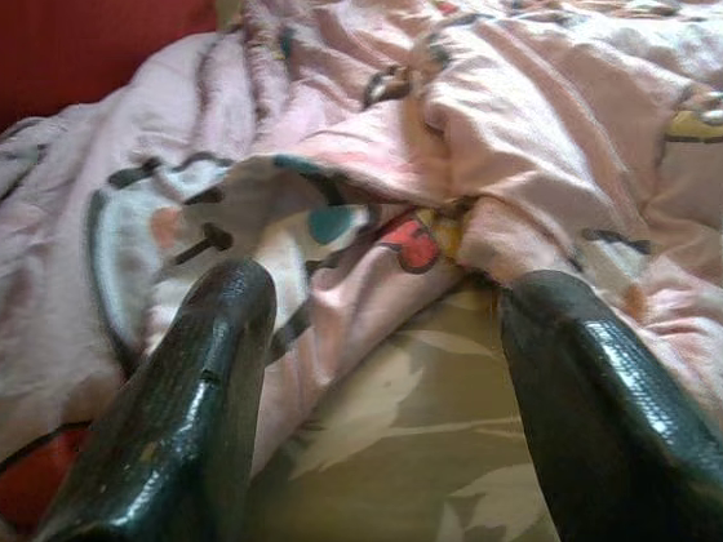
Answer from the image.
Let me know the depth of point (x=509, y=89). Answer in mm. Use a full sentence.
Point (x=509, y=89) appears at a camera distance of 343 mm.
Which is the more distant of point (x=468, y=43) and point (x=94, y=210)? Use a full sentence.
Given point (x=468, y=43) and point (x=94, y=210), the farther one from the lens is point (x=468, y=43).
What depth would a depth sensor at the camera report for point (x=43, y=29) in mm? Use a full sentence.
In camera coordinates, point (x=43, y=29) has a depth of 361 mm.
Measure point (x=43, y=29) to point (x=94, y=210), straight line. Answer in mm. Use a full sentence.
The Euclidean distance from point (x=43, y=29) to point (x=94, y=210) measures 174 mm.
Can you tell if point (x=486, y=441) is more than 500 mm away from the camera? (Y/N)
N
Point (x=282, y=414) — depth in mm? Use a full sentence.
The camera sees point (x=282, y=414) at a depth of 236 mm.
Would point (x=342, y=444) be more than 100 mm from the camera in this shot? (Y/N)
Y
